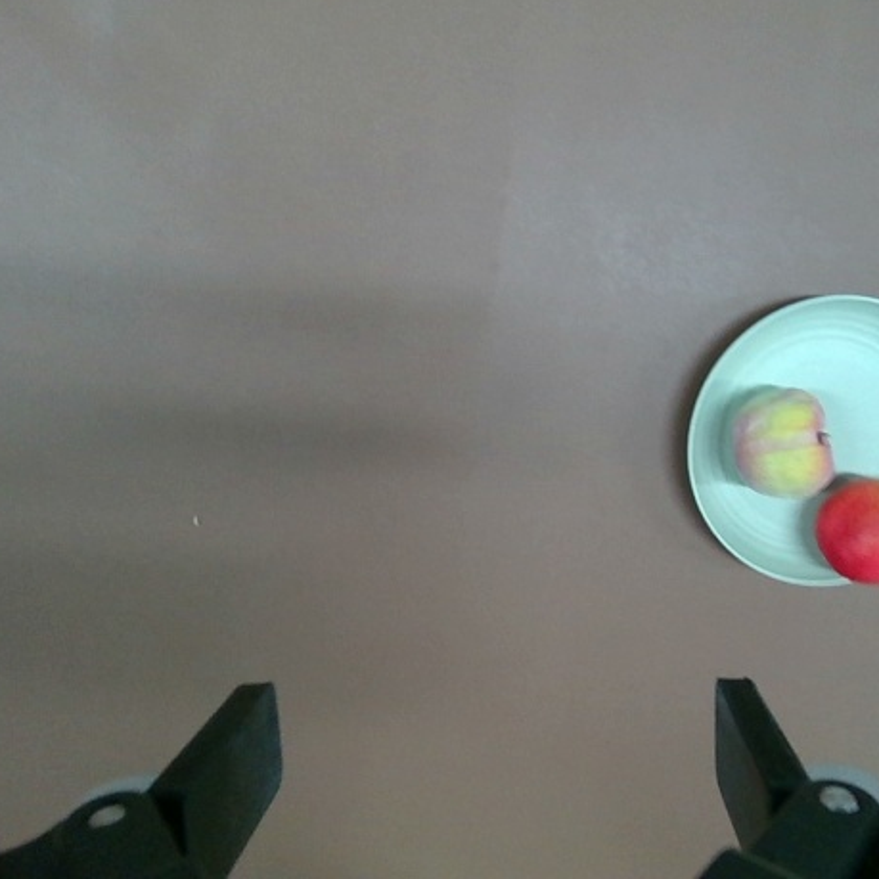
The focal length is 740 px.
Q: Which way is the red fruit from the gripper, left or right?
A: left
B: right
A: B: right
